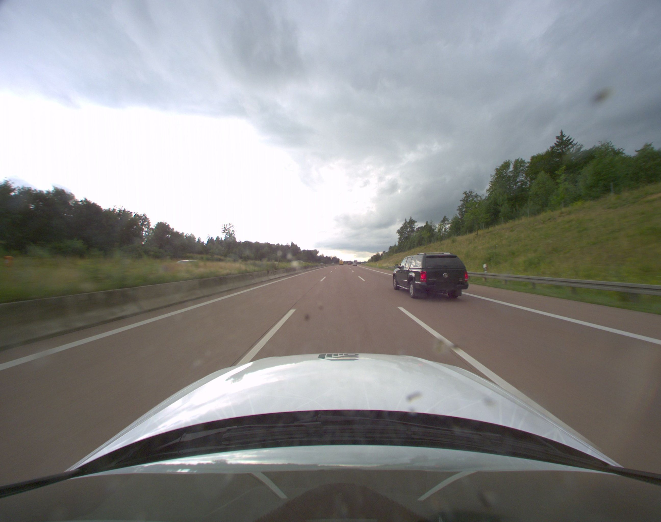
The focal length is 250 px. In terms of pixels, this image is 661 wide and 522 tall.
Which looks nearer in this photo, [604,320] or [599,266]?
[604,320]

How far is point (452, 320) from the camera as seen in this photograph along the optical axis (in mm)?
6206

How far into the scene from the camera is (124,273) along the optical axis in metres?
7.64

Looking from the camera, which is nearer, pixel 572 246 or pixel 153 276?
pixel 153 276

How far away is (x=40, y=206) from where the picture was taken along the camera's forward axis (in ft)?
113

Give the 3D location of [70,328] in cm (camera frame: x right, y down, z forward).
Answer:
(-597, 154, 557)

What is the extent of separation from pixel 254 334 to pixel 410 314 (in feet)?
13.9

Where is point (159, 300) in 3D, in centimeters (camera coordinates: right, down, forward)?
(-611, 141, 861)

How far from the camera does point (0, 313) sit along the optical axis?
182 inches

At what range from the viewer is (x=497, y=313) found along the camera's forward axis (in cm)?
708

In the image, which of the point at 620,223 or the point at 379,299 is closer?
the point at 379,299

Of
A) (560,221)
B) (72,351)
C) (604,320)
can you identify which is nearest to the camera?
(72,351)

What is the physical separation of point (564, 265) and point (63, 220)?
2325 inches

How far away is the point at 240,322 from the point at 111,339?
249 cm

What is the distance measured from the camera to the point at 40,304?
5.25 metres

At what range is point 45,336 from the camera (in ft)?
16.7

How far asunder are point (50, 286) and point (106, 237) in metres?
48.4

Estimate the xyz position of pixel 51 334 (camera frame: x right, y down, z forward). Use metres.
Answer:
(-5.99, 1.56, 5.22)

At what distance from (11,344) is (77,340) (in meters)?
0.92

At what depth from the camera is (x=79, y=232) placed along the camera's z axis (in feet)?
147

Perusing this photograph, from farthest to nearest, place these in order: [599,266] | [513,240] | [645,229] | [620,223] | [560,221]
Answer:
[513,240] → [560,221] → [620,223] → [645,229] → [599,266]

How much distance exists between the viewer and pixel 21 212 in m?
33.1

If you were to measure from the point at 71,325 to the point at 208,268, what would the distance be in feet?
28.6
